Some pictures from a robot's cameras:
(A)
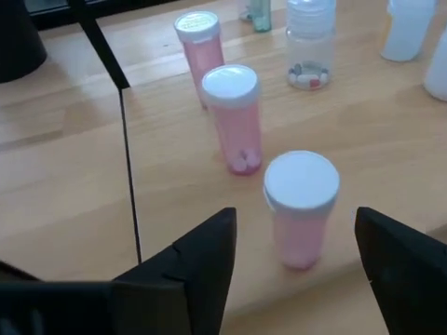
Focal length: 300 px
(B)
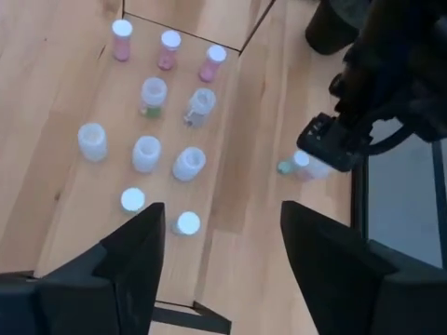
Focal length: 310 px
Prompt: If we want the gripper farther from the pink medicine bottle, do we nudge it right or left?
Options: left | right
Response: right

